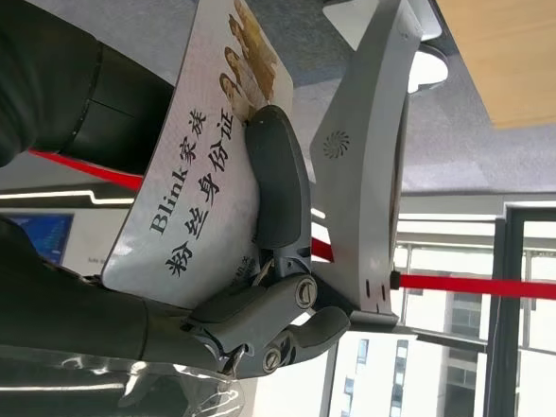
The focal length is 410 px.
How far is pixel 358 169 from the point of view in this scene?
1182 mm

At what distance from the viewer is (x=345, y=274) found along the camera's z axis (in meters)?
1.110

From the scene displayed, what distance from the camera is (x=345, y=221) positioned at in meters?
1.158

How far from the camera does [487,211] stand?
3104mm

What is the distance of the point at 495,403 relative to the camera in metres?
2.722

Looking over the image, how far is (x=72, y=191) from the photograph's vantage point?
16.056 ft

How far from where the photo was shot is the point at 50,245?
4616mm

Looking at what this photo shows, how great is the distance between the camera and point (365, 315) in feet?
3.520
